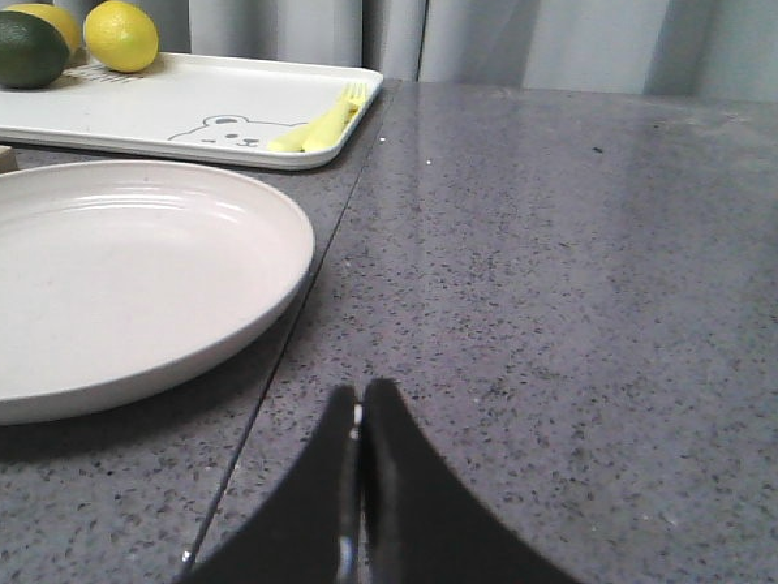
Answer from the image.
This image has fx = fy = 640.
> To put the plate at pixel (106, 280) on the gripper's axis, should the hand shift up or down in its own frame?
Down.
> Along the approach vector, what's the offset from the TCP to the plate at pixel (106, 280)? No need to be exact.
17 centimetres.
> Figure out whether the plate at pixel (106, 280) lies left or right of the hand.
Left.
